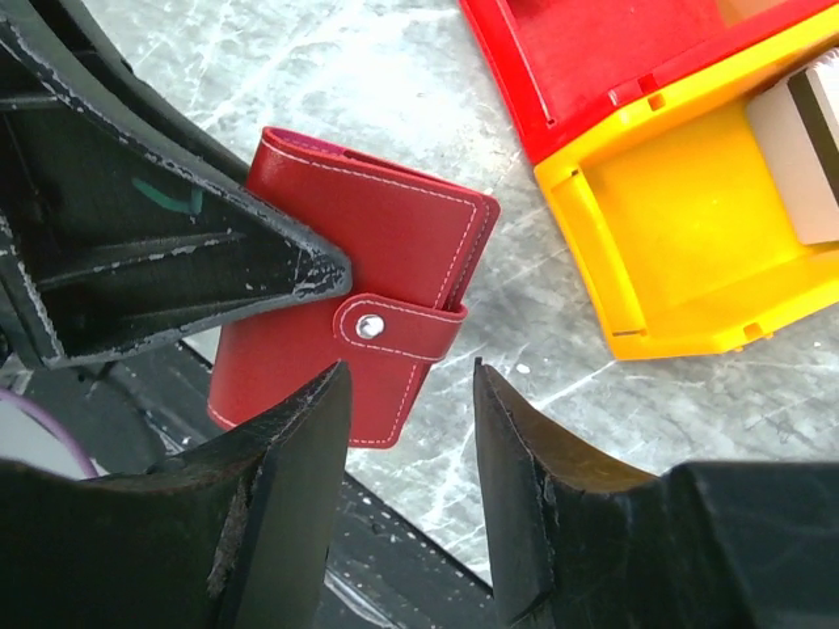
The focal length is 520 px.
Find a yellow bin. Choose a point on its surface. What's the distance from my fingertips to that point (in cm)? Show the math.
Where the fingertips would meet: at (410, 375), depth ~ 14.9 cm
Yellow bin: at (662, 197), depth ~ 30.5 cm
Forward = object depth - fingertip depth = 30.5 - 14.9 = 15.6 cm
Right of the fingertips ~ 14.4 cm
Down from the fingertips ~ -8.7 cm
Distance = sqrt(forward**2 + right**2 + down**2) = sqrt(15.6**2 + 14.4**2 + (-8.7)**2) = 22.9 cm
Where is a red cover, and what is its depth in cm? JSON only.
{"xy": [412, 229], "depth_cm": 16.3}
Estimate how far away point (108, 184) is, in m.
0.126
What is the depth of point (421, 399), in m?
0.346
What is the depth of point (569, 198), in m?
0.276
